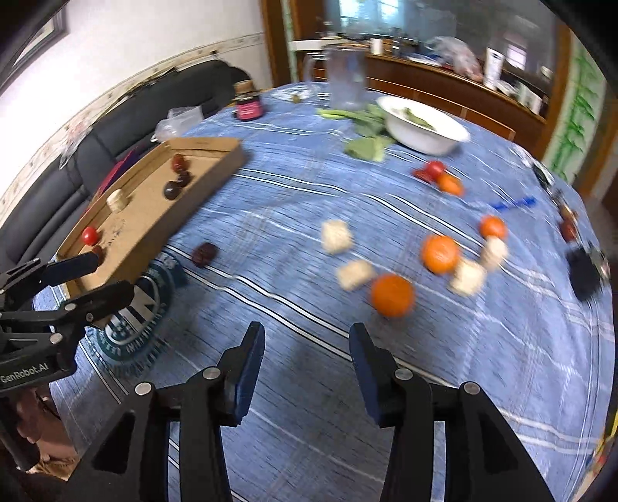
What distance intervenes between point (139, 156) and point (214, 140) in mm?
908

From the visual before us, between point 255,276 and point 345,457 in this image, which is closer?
point 345,457

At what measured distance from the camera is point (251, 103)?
0.386 meters

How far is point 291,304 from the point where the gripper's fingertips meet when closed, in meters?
0.061

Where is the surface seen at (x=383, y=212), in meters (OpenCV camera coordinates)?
(0.081, -0.055, 0.231)

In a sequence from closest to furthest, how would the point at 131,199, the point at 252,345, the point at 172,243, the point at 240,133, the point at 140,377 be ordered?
the point at 252,345 < the point at 140,377 < the point at 172,243 < the point at 131,199 < the point at 240,133

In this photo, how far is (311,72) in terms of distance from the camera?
342 mm

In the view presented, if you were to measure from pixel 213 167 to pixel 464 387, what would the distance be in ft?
1.002

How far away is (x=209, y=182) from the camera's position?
263mm

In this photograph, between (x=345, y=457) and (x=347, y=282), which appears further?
(x=347, y=282)

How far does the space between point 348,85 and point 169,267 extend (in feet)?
1.354

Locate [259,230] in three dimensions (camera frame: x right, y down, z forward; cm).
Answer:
(-4.6, -3.6, 23.3)

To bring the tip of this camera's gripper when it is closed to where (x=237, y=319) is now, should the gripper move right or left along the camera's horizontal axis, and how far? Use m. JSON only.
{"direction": "left", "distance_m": 0.057}

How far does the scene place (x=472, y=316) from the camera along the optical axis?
0.166 metres

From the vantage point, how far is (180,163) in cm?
31.2

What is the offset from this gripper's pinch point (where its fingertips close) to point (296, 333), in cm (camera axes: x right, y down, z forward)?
(-0.8, 1.5, 4.7)

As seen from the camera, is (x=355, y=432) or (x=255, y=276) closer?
(x=355, y=432)

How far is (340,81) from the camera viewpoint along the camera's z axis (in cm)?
33.3

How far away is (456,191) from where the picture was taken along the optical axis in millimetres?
233

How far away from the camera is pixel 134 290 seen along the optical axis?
20.9 centimetres

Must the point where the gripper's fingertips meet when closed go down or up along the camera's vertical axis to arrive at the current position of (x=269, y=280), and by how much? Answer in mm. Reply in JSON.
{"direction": "up", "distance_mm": 24}

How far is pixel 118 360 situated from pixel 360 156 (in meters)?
0.373

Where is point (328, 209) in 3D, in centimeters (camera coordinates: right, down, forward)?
(2.3, -5.7, 23.2)

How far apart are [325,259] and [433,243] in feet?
0.325

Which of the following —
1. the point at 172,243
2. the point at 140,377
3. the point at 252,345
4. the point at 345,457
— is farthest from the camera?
the point at 172,243

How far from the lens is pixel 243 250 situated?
0.739 feet

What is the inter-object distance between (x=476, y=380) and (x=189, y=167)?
45.3 centimetres
